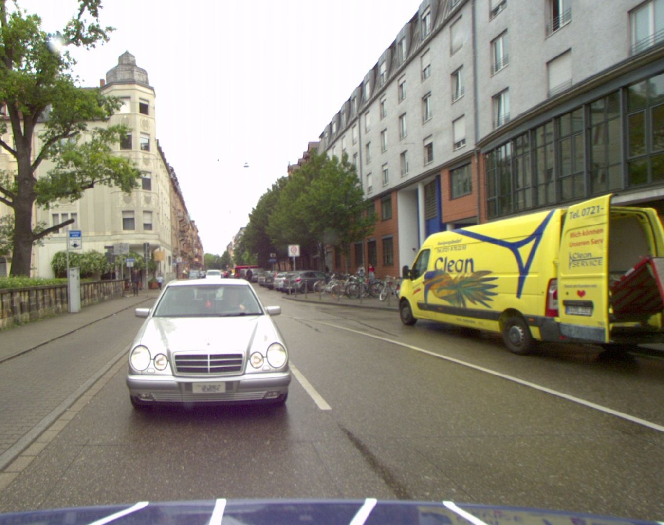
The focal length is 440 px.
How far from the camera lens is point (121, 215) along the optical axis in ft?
120

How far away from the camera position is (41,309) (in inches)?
503

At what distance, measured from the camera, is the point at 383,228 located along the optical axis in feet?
128

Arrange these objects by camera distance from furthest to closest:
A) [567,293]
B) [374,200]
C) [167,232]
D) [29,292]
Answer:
1. [167,232]
2. [374,200]
3. [29,292]
4. [567,293]

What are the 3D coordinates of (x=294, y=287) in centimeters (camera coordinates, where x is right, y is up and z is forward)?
(-263, -159, 2819)

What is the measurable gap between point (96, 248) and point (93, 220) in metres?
2.50

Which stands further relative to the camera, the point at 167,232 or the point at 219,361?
the point at 167,232

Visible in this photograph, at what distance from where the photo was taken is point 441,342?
10974mm

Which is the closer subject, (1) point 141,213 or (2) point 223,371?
(2) point 223,371

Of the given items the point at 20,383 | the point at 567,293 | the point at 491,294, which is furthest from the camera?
the point at 491,294

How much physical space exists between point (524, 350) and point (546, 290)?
3.89 feet

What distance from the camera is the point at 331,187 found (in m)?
34.9

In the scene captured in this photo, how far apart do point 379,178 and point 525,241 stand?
104 ft

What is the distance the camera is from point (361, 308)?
18472 mm

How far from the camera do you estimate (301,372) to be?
24.0 feet

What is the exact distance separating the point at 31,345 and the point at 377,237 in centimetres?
3356

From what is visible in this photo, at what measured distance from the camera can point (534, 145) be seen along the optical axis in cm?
2081

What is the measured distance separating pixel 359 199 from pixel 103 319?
80.6 ft

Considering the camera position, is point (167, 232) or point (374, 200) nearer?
point (374, 200)

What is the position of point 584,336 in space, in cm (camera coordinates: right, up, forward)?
(340, -106, 732)

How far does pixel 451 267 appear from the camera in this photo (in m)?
10.7

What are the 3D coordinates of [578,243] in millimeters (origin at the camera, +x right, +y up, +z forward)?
(3382, 250, 7531)

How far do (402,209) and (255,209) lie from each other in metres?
29.3
